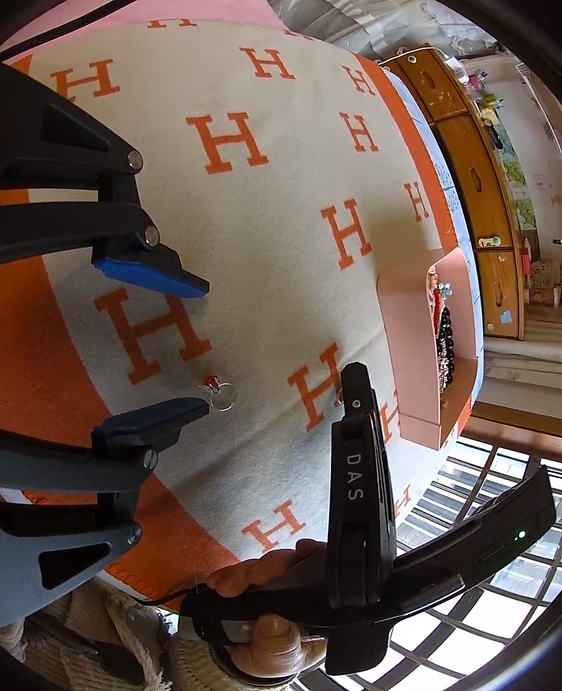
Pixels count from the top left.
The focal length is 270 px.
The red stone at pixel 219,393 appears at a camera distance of 140 mm.
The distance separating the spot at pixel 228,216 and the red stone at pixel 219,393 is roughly 97 mm.
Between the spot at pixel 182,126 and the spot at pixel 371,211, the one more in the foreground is the spot at pixel 182,126.
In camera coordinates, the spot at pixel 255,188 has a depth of 139 mm.
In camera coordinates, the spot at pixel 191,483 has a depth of 135 mm.
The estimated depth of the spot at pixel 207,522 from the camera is 142 mm.
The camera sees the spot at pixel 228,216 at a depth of 133 mm.
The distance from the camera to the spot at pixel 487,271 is 691 mm.
